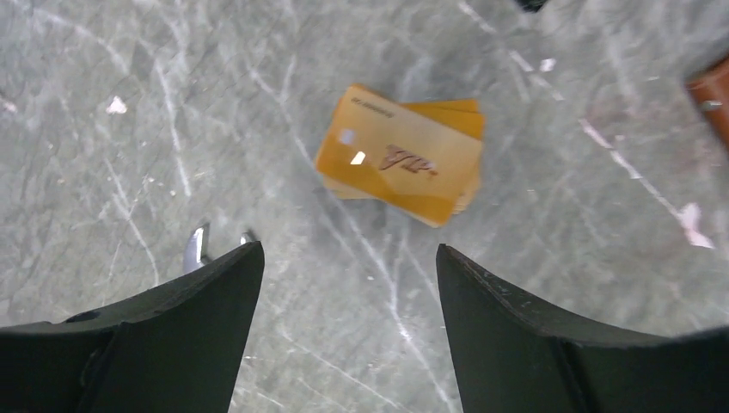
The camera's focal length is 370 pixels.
From the end effector fingertips to the brown leather card holder located at (707,88) it is 21.5 cm.
